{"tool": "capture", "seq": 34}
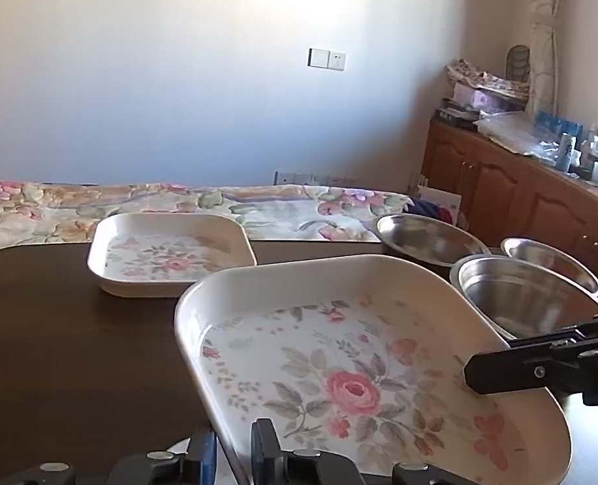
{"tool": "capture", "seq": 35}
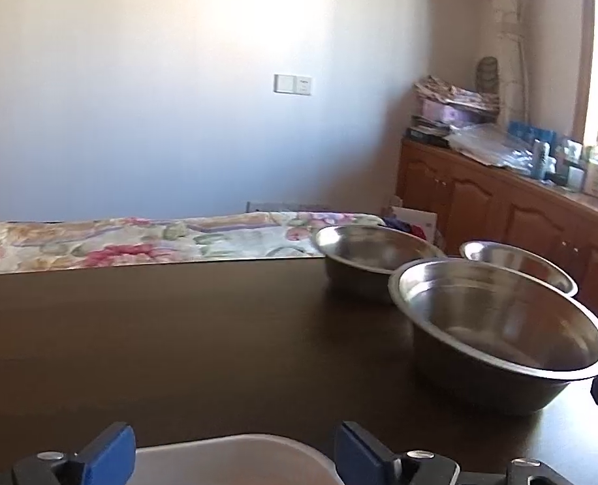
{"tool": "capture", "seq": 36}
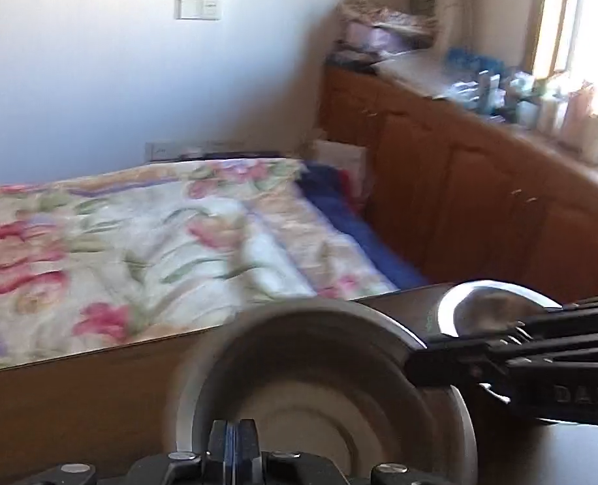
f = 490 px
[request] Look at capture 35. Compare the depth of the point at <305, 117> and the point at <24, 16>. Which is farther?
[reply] The point at <305, 117>.
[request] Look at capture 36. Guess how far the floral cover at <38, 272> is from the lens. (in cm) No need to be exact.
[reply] 77 cm.
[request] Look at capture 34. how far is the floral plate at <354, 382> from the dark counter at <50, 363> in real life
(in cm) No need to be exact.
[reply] 22 cm.
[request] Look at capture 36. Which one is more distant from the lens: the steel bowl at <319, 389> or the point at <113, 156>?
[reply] The point at <113, 156>.
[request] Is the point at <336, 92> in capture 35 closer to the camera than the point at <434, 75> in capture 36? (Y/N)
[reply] N.
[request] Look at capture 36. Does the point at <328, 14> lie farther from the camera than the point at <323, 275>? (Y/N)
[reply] Y.
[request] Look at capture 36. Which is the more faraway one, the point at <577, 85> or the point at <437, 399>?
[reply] The point at <577, 85>.
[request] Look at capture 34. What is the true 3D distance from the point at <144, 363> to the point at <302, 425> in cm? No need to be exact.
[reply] 18 cm.
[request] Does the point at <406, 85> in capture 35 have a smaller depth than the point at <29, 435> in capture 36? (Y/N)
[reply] N.
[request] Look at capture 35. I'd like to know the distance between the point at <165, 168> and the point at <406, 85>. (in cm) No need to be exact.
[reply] 122 cm.
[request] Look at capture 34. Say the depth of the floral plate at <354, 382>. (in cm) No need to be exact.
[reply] 20 cm.
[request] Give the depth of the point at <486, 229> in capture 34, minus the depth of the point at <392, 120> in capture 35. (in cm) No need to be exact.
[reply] -35 cm.
